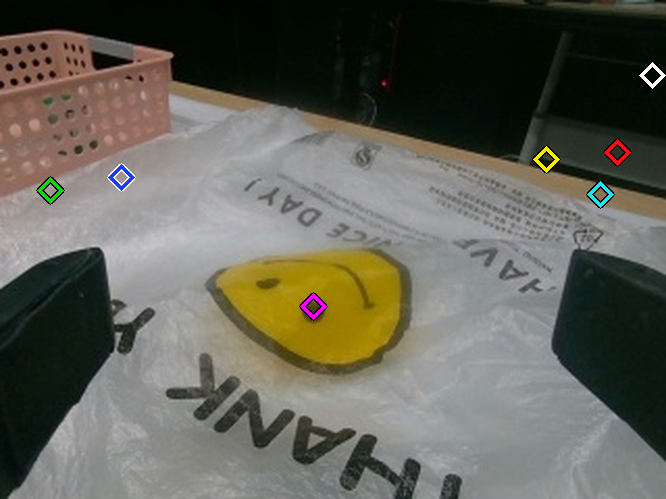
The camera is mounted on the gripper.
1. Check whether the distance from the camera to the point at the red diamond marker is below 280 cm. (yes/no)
Yes.
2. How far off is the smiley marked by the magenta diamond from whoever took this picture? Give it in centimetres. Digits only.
22.5
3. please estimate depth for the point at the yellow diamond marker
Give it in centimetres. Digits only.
158.6
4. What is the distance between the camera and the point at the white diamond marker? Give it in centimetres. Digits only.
136.2
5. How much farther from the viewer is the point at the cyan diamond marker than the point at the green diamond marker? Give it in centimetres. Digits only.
6.2
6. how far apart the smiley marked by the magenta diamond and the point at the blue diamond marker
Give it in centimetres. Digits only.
24.0
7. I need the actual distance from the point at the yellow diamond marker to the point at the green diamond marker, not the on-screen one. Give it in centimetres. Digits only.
157.9
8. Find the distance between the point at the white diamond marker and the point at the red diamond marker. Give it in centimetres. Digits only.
22.6
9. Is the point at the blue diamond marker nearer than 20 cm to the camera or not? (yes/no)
No.
